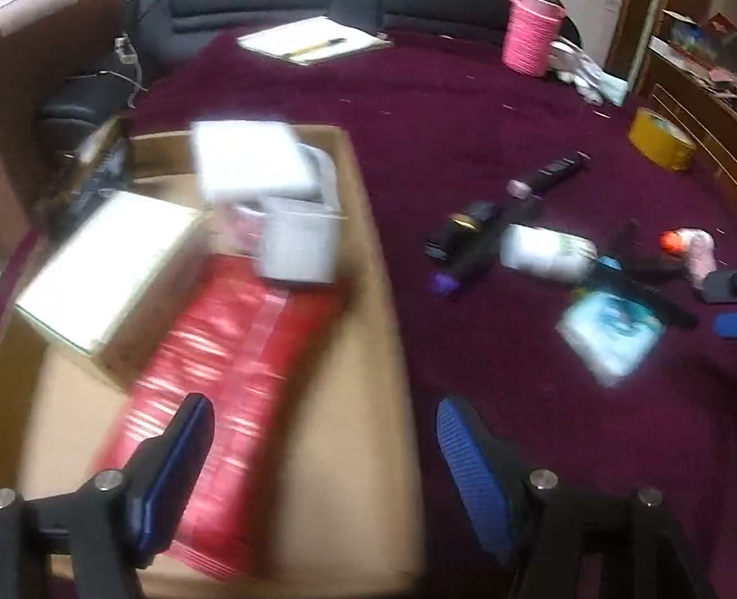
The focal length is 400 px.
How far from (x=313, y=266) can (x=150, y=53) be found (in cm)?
153.3

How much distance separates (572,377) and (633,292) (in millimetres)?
87

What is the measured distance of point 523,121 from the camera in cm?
42.9

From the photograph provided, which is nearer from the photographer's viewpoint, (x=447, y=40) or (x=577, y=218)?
(x=577, y=218)

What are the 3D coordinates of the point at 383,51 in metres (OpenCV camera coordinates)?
(0.034, -0.391, 0.539)

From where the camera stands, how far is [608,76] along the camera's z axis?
1.725 ft

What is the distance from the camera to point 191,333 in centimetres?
17.2

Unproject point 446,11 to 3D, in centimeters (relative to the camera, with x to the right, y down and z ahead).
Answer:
(32.9, -108.4, 119.4)

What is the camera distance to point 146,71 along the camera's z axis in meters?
1.12

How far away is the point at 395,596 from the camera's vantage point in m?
0.14

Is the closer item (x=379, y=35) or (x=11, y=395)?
(x=11, y=395)

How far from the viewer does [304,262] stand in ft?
0.61

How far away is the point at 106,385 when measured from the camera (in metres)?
0.18

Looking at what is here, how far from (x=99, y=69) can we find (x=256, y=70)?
1.11 m

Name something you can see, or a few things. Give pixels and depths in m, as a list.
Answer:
- flat white carton [110, 273]: 0.167 m
- red packet [224, 363]: 0.166 m
- small white box [299, 247]: 0.185 m
- maroon tablecloth [457, 117]: 0.407 m

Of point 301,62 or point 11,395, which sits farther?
point 301,62

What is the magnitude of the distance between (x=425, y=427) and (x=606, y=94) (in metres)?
0.68

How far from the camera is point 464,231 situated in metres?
0.26
